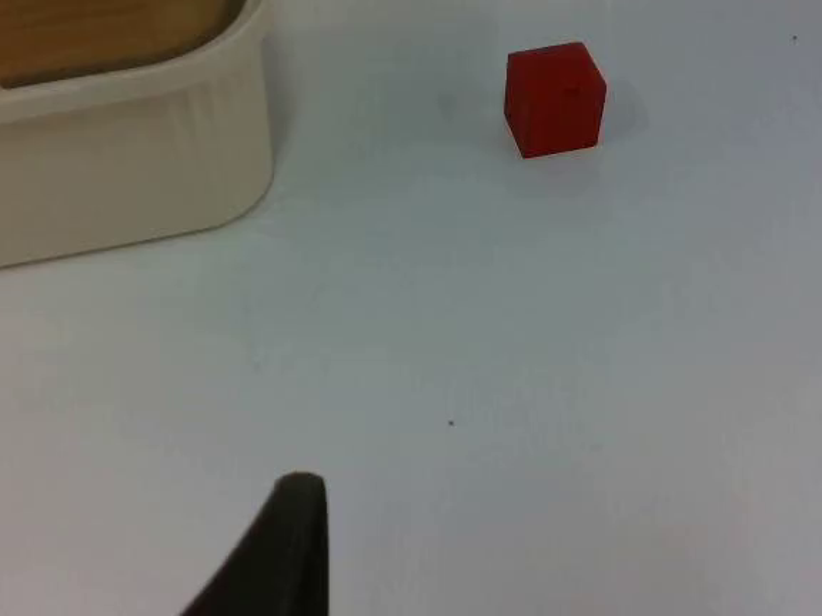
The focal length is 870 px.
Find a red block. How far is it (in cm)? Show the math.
Position in the image: (557, 101)
Endpoints: (545, 47), (564, 151)
Apparent size = √((564 − 545)² + (151 − 47)²) = 106 px
Real size ≈ 6.7 cm
Depth = focal length × real size / apparent size = 870 × 6.7 / 106 = 55.0 cm
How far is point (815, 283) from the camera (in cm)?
48.5
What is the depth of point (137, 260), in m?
0.535
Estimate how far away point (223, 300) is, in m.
0.510
